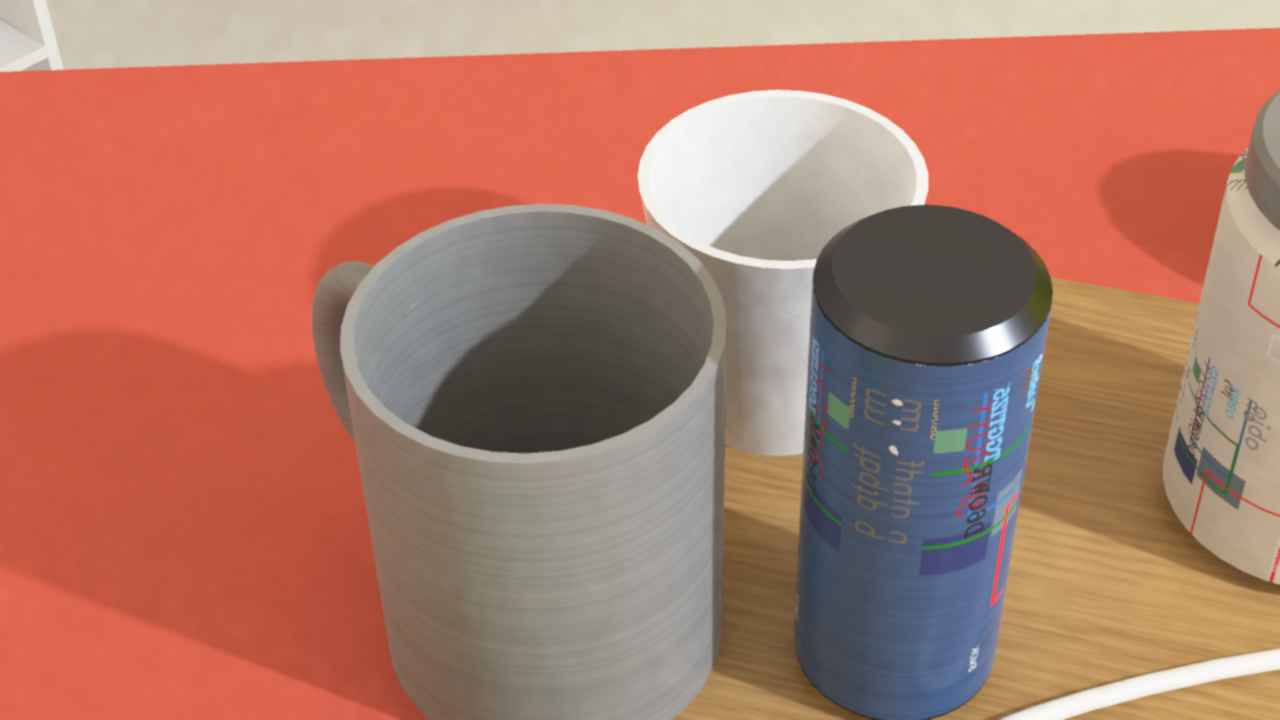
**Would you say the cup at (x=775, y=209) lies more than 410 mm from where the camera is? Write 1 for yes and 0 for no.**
1

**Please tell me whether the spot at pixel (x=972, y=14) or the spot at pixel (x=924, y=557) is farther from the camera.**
The spot at pixel (x=972, y=14)

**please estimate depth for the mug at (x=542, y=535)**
~451 mm

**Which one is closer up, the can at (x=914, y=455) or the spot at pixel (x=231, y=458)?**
The can at (x=914, y=455)

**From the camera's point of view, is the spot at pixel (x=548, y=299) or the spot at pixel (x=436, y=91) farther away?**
The spot at pixel (x=436, y=91)

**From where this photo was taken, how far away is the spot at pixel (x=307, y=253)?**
~659 mm

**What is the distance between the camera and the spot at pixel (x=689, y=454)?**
~459 mm

